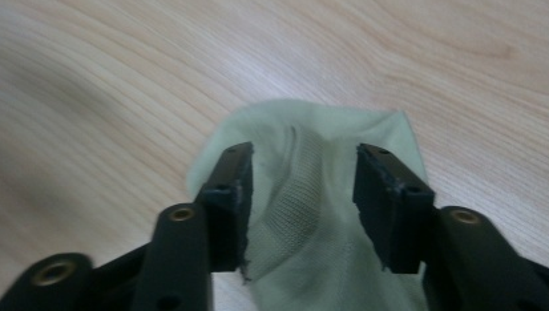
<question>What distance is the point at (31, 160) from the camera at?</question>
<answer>14.6 centimetres</answer>
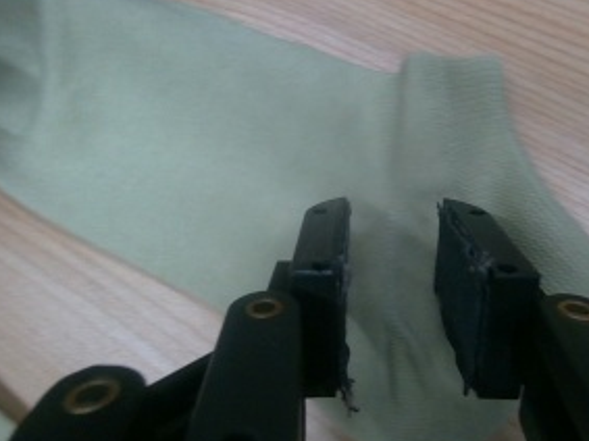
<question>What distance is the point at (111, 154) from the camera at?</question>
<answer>12.0 centimetres</answer>
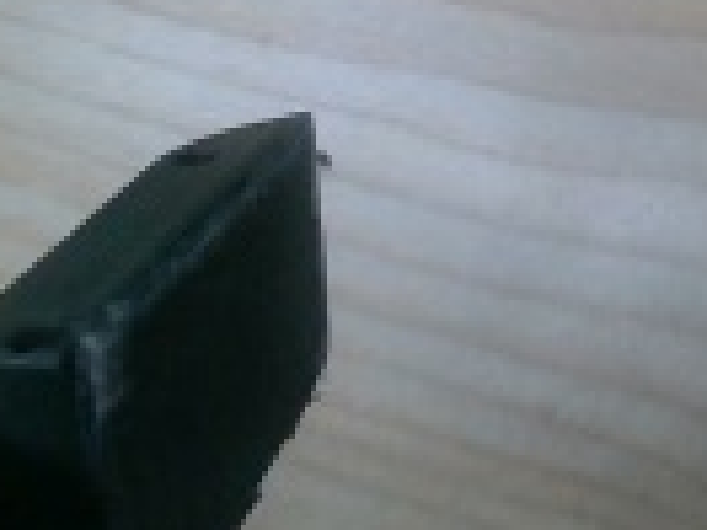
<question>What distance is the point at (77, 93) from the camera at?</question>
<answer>17.6 centimetres</answer>
